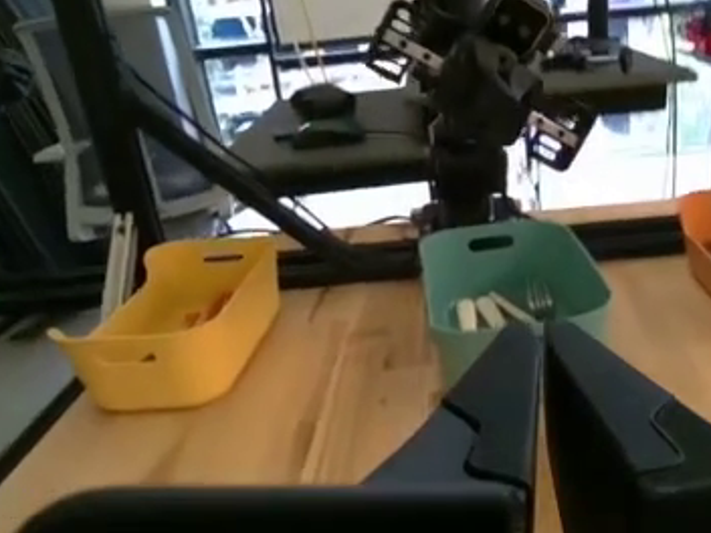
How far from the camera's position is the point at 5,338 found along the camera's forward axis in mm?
2862

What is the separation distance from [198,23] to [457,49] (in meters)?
3.50

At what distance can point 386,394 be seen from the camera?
555mm

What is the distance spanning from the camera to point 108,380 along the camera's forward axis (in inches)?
22.72

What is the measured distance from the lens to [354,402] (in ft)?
1.81

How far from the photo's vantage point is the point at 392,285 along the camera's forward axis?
0.74m

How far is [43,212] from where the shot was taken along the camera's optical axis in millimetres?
2803

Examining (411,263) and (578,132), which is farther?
(411,263)

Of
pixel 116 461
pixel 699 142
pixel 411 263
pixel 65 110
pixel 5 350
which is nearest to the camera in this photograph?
pixel 116 461

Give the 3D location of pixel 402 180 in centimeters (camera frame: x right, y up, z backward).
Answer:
(7.7, 13.4, -102.3)

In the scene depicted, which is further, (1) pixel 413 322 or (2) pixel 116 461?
(1) pixel 413 322

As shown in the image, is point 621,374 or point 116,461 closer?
point 621,374

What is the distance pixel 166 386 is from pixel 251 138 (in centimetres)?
73.8

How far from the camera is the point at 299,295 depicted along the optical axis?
0.76 metres

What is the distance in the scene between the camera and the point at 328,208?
3.446ft

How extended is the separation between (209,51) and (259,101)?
14.92 inches

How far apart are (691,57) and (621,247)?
2.31m

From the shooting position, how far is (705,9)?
7.684 ft

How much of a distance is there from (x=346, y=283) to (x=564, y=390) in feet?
2.25

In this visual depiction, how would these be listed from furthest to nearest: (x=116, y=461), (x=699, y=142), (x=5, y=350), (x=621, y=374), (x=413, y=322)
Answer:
(x=699, y=142) → (x=5, y=350) → (x=413, y=322) → (x=116, y=461) → (x=621, y=374)

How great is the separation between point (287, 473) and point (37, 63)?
1.99m

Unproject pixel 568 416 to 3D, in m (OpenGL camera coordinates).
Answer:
(0.026, -0.019, -0.079)

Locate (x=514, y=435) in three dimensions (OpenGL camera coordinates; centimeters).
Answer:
(1.6, -1.7, -6.5)
